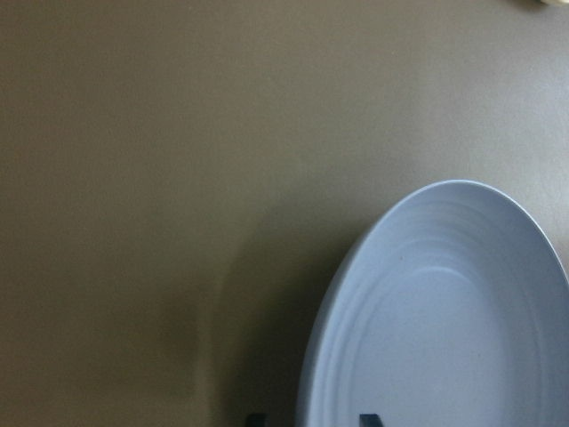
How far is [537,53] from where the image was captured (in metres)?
0.317

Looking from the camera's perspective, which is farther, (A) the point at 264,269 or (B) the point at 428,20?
(B) the point at 428,20

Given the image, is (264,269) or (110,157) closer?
(110,157)

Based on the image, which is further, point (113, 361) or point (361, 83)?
point (361, 83)

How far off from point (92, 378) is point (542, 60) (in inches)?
14.46

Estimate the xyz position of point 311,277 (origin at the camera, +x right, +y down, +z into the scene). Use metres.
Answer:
(0.013, 0.031, 0.208)

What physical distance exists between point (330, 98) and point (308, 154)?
1.41 inches

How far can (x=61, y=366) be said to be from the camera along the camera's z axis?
15.6 centimetres

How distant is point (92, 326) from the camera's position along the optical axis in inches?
6.37

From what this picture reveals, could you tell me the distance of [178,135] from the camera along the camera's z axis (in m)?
0.185

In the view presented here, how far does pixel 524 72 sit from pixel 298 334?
260mm

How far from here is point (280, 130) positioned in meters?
0.209

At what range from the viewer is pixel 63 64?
166mm

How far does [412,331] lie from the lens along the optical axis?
22.8 cm

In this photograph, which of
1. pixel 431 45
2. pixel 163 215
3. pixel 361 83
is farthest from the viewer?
pixel 431 45

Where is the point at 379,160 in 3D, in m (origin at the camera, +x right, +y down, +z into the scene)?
(0.054, -0.032, 0.236)

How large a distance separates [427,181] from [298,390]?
0.142 m

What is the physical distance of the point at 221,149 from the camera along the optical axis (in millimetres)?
194

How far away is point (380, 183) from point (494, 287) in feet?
0.332

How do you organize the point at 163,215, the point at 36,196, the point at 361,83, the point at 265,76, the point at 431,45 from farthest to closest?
the point at 431,45
the point at 361,83
the point at 265,76
the point at 163,215
the point at 36,196

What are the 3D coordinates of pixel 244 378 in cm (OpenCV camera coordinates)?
(-1.8, 7.3, 18.7)

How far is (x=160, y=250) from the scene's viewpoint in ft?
0.579

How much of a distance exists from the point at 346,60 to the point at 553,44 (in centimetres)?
21.0
